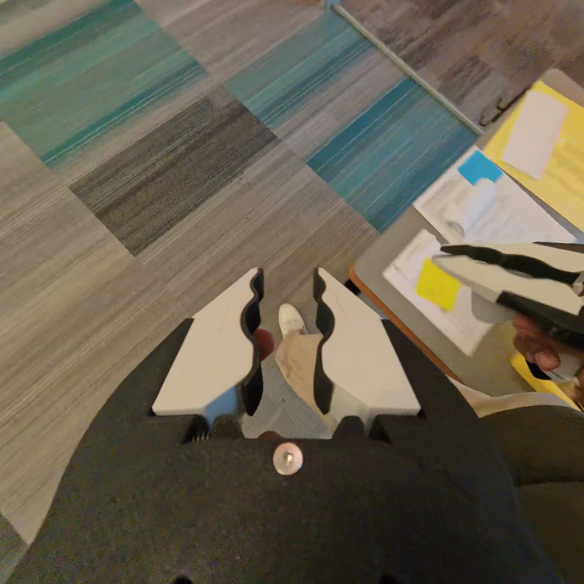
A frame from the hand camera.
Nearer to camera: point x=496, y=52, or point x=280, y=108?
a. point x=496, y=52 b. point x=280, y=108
b
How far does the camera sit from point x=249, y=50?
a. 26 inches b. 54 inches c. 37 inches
b
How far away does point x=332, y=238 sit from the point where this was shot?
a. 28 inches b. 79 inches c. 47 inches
c
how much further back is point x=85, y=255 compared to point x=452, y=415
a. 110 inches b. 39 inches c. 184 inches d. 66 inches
b
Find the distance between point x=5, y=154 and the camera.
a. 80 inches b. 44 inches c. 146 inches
b
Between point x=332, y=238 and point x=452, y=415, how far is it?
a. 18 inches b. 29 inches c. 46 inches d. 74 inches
c
